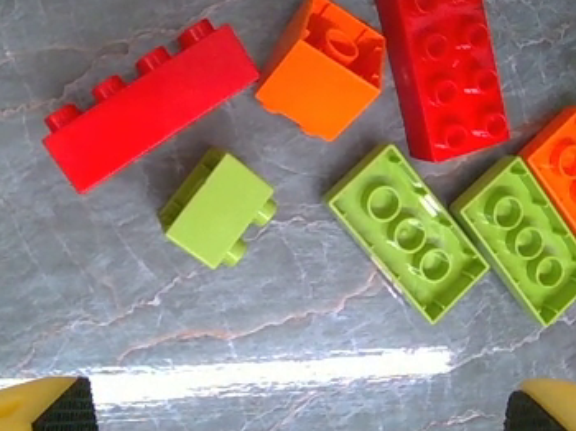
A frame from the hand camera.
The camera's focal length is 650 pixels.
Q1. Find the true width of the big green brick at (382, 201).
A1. about 0.032 m

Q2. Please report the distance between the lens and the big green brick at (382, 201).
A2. about 0.235 m

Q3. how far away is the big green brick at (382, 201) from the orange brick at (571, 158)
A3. about 0.082 m

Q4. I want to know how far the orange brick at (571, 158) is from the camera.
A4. about 0.255 m

